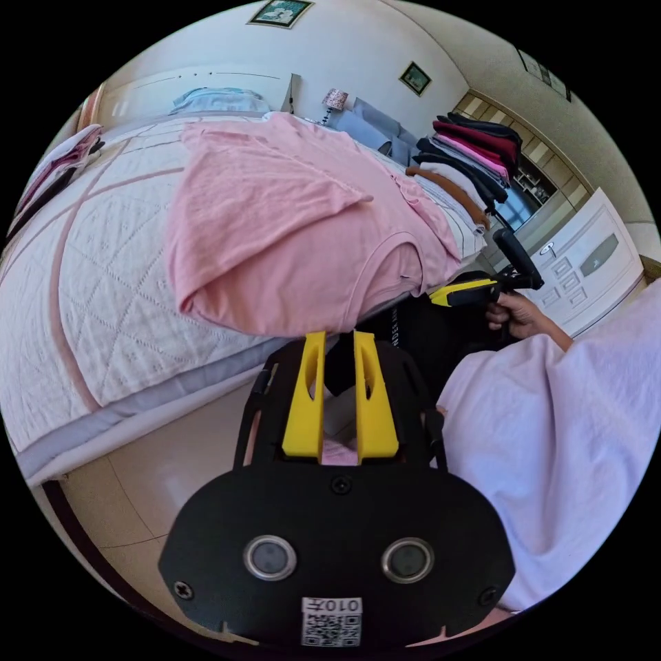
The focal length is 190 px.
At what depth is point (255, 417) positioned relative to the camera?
72mm

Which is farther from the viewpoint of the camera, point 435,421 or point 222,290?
point 222,290

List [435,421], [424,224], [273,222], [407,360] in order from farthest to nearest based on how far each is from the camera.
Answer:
[424,224] > [273,222] > [407,360] > [435,421]

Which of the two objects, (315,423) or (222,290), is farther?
(222,290)

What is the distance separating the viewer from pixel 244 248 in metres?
0.107

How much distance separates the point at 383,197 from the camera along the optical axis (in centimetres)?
22.5

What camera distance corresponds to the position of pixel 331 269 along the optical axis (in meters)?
0.163

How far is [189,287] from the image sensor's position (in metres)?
0.082

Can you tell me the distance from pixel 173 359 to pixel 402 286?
0.278 metres

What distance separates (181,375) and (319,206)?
17.0 centimetres

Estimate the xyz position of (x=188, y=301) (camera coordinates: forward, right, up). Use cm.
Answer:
(8.4, -7.7, 1.9)

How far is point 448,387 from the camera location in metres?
0.167

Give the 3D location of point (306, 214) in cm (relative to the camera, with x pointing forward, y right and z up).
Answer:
(13.4, -2.2, 9.7)

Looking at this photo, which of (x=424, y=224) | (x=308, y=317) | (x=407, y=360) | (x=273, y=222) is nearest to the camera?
(x=407, y=360)

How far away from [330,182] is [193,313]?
6.52 inches

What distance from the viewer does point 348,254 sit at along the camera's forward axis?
0.563 ft

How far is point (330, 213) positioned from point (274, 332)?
0.113 m

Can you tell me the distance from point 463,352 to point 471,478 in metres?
0.170

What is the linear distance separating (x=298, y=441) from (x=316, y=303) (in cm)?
12.1

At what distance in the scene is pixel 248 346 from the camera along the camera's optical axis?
142mm

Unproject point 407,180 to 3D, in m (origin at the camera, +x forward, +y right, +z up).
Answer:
(0.337, 0.171, 0.360)

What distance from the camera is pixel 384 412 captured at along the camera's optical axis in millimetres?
74
